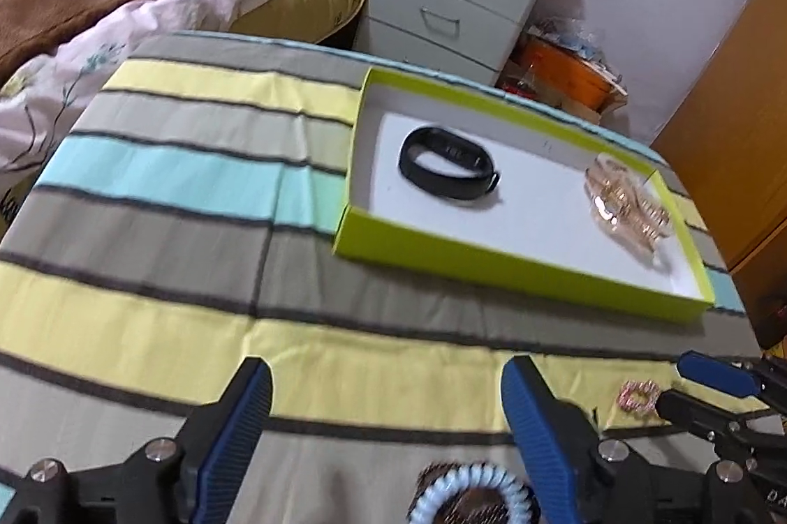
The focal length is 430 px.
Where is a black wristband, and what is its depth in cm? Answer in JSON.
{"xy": [454, 148], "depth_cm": 28.7}
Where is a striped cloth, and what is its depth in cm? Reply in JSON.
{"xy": [167, 248], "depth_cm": 19.7}
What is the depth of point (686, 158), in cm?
101.7
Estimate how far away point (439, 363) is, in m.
0.202
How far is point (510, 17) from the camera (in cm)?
85.9
